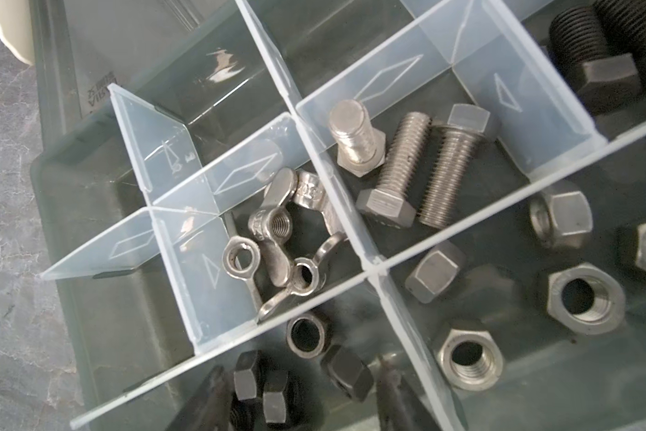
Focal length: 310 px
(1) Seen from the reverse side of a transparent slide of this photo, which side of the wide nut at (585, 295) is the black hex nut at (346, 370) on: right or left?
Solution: right
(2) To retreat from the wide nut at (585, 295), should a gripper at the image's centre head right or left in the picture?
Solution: left
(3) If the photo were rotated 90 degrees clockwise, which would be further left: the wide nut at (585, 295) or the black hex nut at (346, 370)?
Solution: the black hex nut
